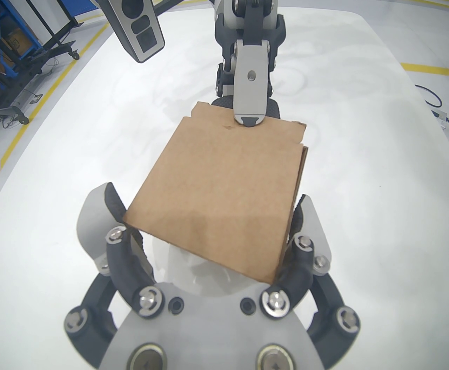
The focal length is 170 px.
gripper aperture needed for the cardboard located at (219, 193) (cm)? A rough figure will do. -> 8 centimeters
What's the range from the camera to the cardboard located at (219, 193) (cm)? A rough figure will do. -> 9 centimeters
